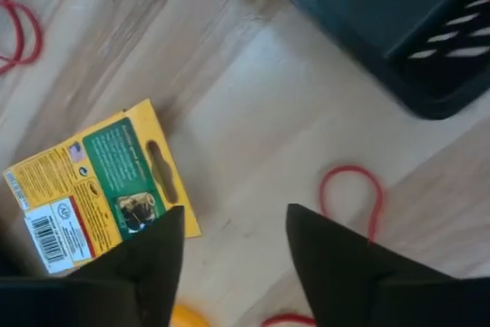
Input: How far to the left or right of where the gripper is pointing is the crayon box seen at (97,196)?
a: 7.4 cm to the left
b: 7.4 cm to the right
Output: a
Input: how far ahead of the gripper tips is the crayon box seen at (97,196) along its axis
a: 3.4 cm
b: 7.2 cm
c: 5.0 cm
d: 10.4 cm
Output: c
